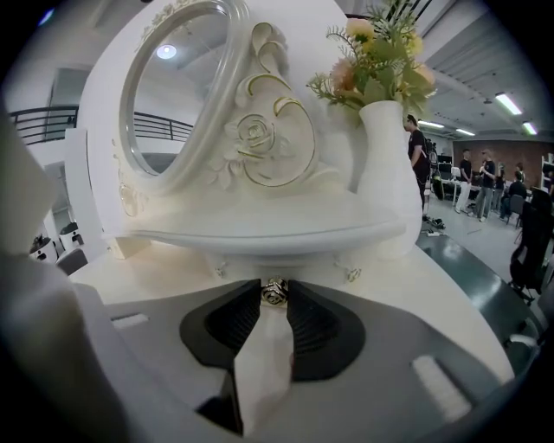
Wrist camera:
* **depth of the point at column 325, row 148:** 19.3 cm.
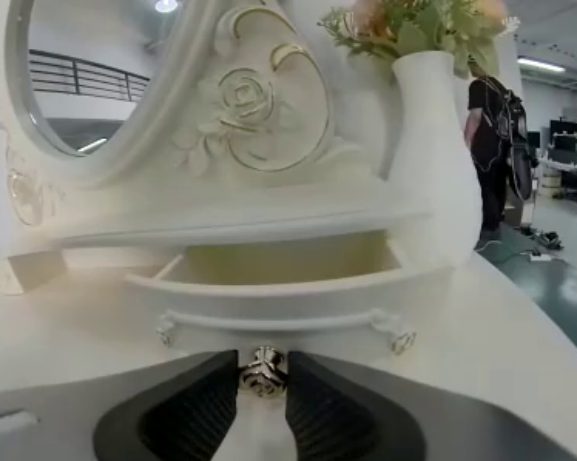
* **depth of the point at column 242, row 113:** 24.0 cm.
